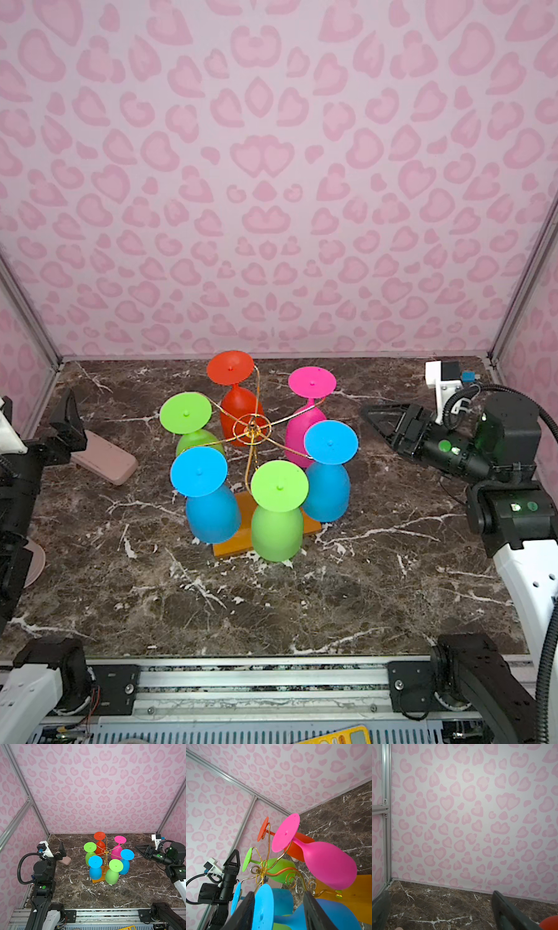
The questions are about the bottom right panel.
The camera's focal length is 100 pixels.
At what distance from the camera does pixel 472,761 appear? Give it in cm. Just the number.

51.0

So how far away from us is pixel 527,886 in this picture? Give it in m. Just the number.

0.754

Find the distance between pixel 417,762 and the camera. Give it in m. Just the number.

0.448

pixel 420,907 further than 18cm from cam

yep

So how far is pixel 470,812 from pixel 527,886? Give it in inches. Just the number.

22.2

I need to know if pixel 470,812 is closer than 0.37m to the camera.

nope

